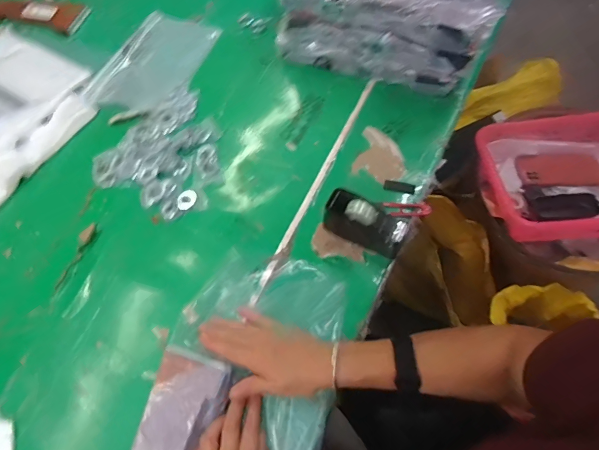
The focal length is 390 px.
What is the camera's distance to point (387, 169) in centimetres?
60.4

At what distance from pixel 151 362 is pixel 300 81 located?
0.513 metres

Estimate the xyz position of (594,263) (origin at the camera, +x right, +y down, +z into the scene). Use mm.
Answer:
(546, 72, 724)

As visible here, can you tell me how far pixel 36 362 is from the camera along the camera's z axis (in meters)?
0.536

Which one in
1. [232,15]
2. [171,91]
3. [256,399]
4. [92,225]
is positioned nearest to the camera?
[256,399]

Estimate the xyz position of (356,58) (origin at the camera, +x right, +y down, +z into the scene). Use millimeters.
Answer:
(94, -277, 652)

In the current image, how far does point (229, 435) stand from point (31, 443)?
0.262 metres

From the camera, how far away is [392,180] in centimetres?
60.0

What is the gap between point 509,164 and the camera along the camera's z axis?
787mm

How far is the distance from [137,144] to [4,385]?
39.4 centimetres

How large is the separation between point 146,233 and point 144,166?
0.119 m

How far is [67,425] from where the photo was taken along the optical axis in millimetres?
503

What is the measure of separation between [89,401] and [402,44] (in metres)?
0.672

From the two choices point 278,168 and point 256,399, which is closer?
point 256,399

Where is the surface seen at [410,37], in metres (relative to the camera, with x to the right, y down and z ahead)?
(0.164, -0.277, 0.581)

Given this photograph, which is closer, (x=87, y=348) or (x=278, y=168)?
(x=87, y=348)

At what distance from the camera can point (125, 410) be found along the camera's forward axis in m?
0.517

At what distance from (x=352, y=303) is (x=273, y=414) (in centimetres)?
17.0

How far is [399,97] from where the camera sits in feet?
2.506

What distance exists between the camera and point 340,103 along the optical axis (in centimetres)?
65.7

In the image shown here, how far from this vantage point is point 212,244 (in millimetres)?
593

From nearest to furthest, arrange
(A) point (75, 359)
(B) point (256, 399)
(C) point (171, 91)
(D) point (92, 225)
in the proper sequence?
(B) point (256, 399) < (A) point (75, 359) < (D) point (92, 225) < (C) point (171, 91)

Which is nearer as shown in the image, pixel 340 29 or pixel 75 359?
pixel 75 359
